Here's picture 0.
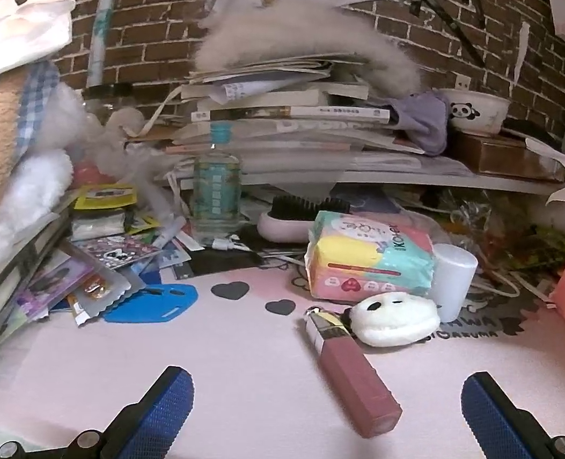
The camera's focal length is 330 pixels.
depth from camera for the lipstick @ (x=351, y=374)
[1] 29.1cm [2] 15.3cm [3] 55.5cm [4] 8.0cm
2
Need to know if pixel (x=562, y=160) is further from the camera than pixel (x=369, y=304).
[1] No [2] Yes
2
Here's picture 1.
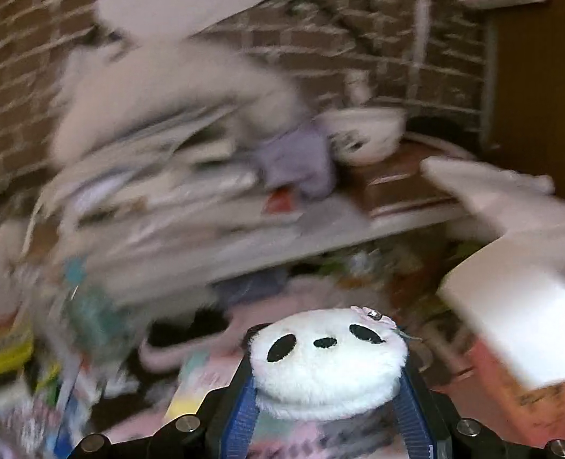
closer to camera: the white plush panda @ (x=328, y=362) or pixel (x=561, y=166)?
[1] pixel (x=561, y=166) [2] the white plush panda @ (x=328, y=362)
2
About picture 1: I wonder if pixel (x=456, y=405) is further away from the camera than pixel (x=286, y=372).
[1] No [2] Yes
2
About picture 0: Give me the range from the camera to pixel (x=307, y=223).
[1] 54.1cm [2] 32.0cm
2
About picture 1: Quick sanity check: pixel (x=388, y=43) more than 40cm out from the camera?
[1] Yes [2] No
1
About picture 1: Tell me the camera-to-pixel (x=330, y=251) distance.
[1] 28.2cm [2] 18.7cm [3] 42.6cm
3
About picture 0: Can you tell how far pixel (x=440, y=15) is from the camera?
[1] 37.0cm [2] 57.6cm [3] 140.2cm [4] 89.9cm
2
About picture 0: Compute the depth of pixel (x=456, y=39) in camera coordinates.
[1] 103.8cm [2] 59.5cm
2
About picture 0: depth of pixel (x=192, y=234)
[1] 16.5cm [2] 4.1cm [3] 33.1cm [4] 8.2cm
3
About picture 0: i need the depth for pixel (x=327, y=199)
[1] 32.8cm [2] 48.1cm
1
